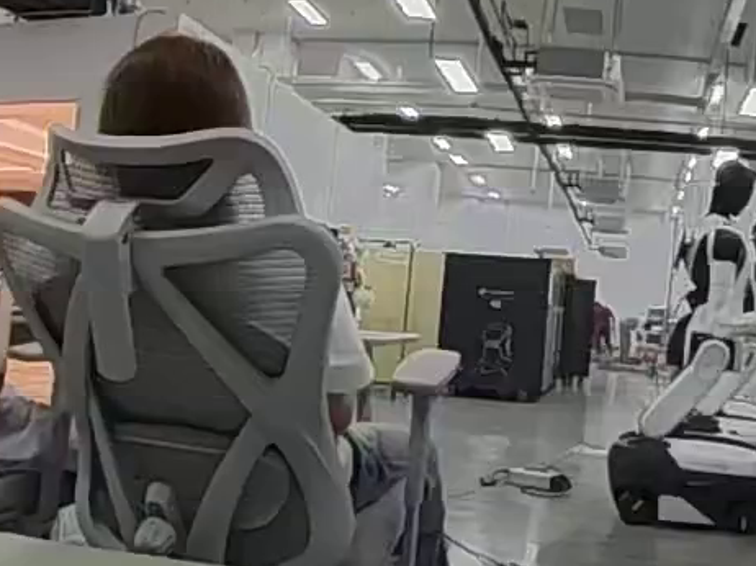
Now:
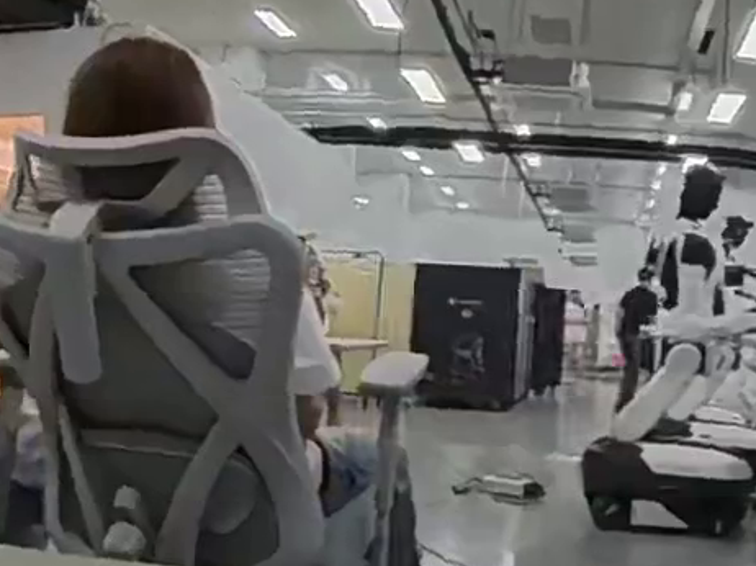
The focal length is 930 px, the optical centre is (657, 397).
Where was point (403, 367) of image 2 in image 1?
[436, 366]
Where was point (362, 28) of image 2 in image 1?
[395, 17]
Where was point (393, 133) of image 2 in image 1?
[425, 122]
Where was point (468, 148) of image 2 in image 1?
[500, 137]
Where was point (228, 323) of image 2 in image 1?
[263, 322]
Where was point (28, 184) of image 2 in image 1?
[63, 179]
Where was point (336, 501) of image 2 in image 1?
[366, 497]
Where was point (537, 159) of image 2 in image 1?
[568, 150]
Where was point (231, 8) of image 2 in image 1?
out of view
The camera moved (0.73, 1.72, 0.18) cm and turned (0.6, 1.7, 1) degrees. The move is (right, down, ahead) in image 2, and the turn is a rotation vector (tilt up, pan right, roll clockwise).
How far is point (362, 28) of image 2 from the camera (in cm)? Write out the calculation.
Match in image 1: (395, 17)
Lens distortion: too large to triangulate
Estimated depth ≈ 768.5 cm
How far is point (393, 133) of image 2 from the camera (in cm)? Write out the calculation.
Match in image 1: (425, 122)
Lens distortion: too large to triangulate
Estimated depth ≈ 775.7 cm
